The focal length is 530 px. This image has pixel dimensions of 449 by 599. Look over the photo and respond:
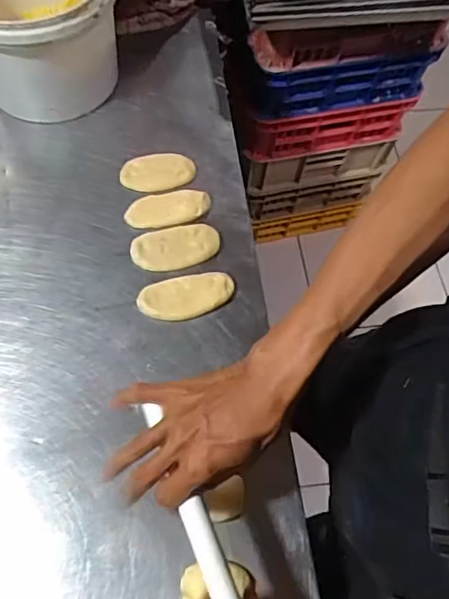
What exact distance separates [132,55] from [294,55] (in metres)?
0.376

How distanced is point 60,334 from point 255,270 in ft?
0.827

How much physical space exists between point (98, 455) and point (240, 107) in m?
0.811

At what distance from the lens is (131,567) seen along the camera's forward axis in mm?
529

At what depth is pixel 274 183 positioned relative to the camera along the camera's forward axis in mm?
1384

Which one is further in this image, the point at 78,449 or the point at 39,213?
the point at 39,213

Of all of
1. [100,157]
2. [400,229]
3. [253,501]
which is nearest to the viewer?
[400,229]

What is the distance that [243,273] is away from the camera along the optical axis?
26.35 inches

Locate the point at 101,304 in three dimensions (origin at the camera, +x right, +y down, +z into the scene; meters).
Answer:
(-0.149, 0.006, 0.641)

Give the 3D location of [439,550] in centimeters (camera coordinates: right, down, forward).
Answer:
(14.4, 16.8, 37.1)

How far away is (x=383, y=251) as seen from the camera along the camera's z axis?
0.416m

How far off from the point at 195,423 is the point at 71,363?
229 millimetres

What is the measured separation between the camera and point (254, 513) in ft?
1.778

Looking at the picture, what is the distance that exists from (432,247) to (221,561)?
0.987 ft

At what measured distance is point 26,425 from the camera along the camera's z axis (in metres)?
0.579

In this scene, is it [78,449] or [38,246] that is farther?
[38,246]

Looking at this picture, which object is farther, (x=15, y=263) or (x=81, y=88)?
(x=81, y=88)

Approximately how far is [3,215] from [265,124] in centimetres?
68.6

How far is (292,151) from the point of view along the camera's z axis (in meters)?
1.283

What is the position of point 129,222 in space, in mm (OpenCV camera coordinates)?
(-123, -99, 681)

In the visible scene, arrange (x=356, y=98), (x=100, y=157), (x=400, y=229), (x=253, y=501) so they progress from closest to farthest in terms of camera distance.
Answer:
(x=400, y=229) → (x=253, y=501) → (x=100, y=157) → (x=356, y=98)

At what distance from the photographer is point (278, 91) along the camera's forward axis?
1.089m

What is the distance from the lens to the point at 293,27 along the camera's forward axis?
909 millimetres
